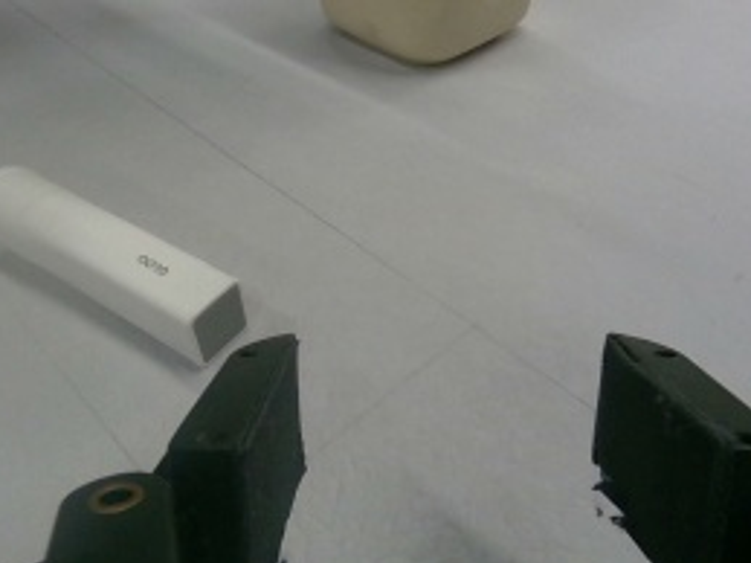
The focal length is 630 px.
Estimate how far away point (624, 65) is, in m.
0.283
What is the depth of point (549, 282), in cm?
19.2
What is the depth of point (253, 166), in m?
0.229
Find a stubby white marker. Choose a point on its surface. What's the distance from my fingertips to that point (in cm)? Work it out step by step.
Where the fingertips would meet: at (443, 384), depth ≈ 11.2 cm
Stubby white marker: at (140, 277), depth ≈ 16.2 cm
Forward = object depth - fingertip depth = 16.2 - 11.2 = 5.0 cm
Right of the fingertips ≈ -7.4 cm
Down from the fingertips ≈ -2.5 cm
Straight-line distance = sqrt(forward^2 + right^2 + down^2) = sqrt(5.0^2 + (-7.4)^2 + (-2.5)^2) = 9.3 cm
